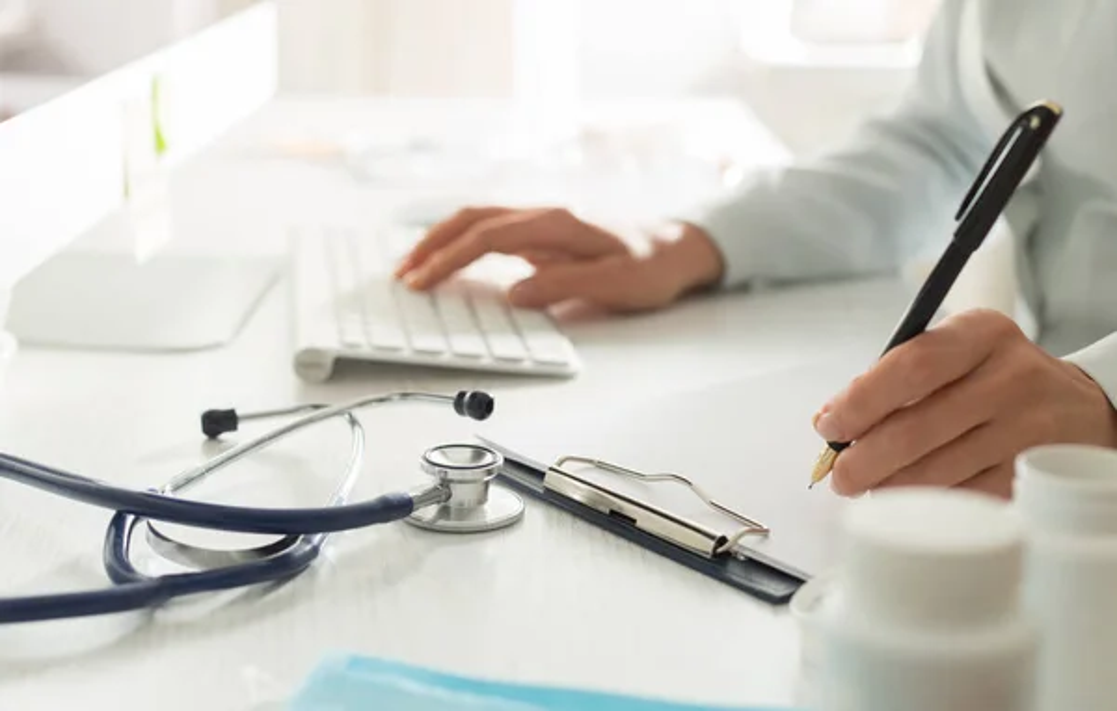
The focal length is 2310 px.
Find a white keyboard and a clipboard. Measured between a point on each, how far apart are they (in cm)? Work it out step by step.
White keyboard: pixel (406, 319), depth ≈ 100.8 cm
Clipboard: pixel (695, 477), depth ≈ 81.6 cm
Difference across the image ≈ 12.9 cm
Depth difference = 100.8 − 81.6 = 19.2 cm
Total distance = √(difference across the image² + depth difference²) = √(12.9² + 19.2²) = 23.1 cm
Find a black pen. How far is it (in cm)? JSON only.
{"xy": [970, 231], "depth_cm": 80.3}
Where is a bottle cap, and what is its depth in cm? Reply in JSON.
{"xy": [931, 557], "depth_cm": 52.1}
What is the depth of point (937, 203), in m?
1.18
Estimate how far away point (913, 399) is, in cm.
78.8
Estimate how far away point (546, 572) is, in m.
0.74
